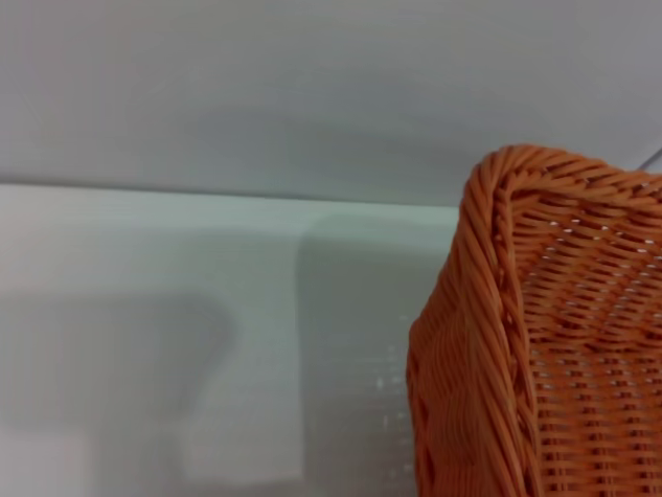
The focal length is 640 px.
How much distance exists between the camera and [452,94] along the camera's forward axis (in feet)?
0.937

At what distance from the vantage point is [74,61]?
232 millimetres

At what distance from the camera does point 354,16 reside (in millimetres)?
235

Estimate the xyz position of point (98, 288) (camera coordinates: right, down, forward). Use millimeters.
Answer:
(-100, 17, 274)

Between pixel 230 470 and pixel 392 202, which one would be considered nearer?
pixel 230 470

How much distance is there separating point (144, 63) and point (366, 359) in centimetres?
16.1

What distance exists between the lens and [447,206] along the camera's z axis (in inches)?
14.62

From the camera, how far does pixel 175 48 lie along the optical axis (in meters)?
0.234

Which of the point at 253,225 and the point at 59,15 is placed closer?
the point at 59,15

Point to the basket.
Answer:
[541,343]

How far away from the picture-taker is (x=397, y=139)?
0.308m

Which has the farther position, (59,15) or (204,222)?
(204,222)

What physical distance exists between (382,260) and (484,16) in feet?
0.436

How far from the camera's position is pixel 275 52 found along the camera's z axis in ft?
0.800

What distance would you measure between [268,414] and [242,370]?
22mm

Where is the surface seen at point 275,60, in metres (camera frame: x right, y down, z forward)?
(-0.021, -0.073, 0.247)

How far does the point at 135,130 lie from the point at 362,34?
103 mm

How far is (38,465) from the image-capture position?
0.231 meters
